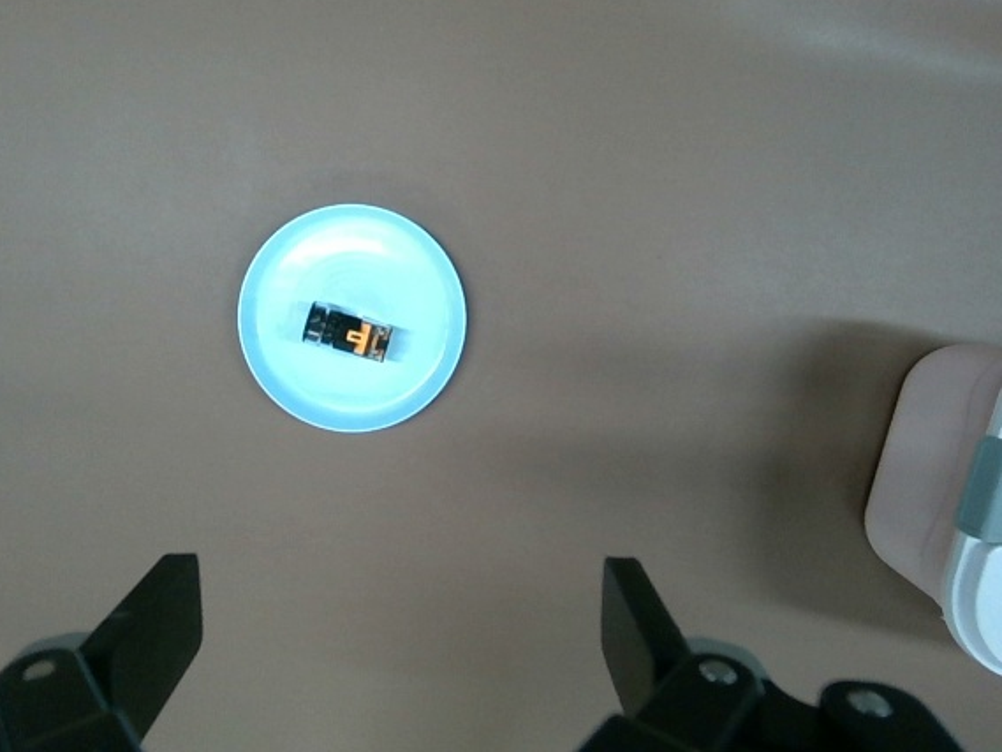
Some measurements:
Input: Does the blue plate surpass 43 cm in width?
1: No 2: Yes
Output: 1: No
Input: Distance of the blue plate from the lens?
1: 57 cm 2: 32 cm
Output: 1: 57 cm
